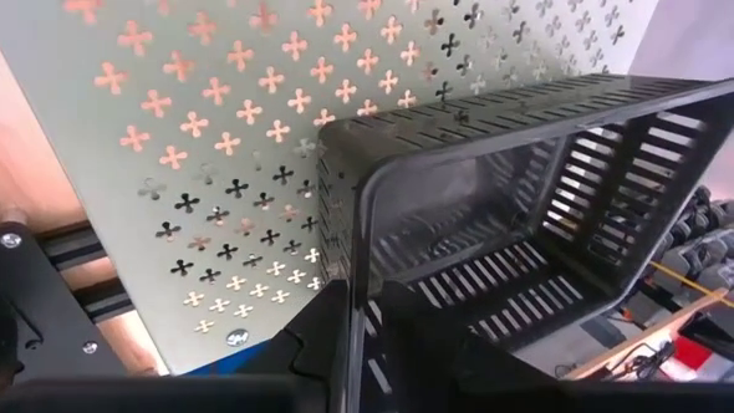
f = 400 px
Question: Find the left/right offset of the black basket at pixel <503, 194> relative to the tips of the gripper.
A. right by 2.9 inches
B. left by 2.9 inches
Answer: A.

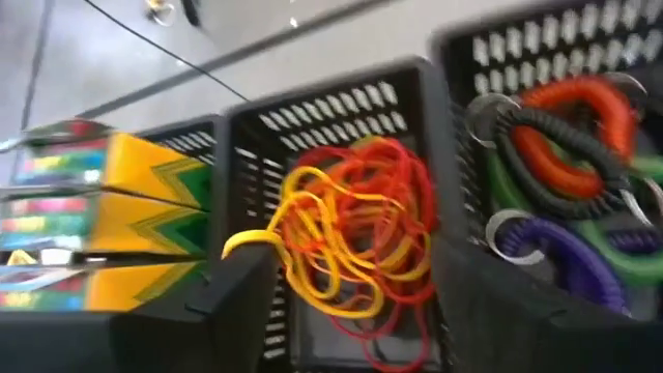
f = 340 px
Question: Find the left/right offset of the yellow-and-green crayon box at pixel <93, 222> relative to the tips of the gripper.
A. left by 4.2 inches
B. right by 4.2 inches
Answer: A.

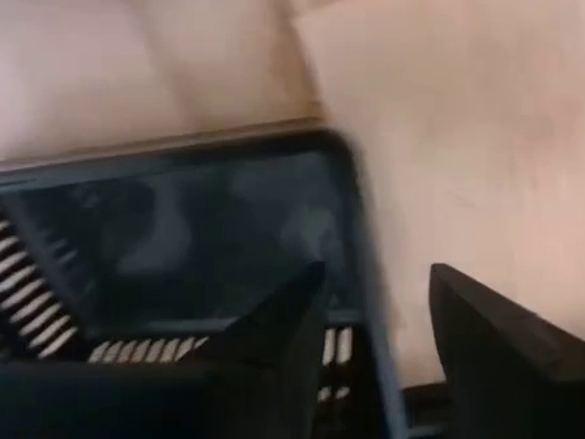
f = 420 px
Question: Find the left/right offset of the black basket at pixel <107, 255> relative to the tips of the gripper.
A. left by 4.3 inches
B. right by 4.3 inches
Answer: A.

